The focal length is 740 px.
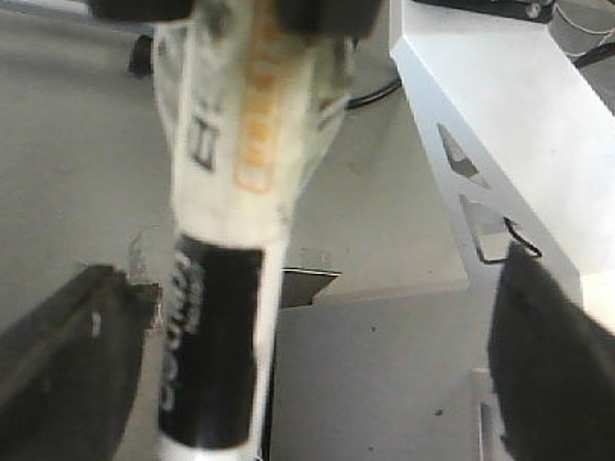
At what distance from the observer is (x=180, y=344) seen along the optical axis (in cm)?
10.6

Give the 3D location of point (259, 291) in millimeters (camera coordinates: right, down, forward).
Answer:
(-6, 8, 103)

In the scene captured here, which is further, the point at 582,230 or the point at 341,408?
the point at 341,408

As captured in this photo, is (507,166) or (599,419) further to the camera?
(507,166)

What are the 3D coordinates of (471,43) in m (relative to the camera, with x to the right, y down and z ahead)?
(0.102, -0.116, 0.454)

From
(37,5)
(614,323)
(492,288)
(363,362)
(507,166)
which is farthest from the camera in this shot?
(37,5)

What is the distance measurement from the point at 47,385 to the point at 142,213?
43.60 inches

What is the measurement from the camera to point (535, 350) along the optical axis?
105 mm

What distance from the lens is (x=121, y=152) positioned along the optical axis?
1.194 meters

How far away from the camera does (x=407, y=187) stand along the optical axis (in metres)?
1.310

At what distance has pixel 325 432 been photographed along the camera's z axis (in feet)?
2.607

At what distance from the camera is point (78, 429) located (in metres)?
0.101

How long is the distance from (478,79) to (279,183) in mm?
390

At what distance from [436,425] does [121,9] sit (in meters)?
0.599

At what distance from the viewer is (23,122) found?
116.9cm

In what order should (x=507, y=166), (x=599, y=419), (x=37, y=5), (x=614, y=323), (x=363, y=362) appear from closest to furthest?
(x=599, y=419)
(x=507, y=166)
(x=614, y=323)
(x=363, y=362)
(x=37, y=5)

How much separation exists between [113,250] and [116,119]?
0.220 meters

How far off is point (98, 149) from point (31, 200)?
5.00 inches

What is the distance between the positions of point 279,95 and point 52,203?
3.661 ft

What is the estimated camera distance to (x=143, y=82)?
1.240 metres

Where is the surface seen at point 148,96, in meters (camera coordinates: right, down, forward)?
(-0.266, -0.224, 1.237)

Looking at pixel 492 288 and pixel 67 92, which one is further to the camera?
pixel 67 92

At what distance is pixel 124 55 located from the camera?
124.7cm
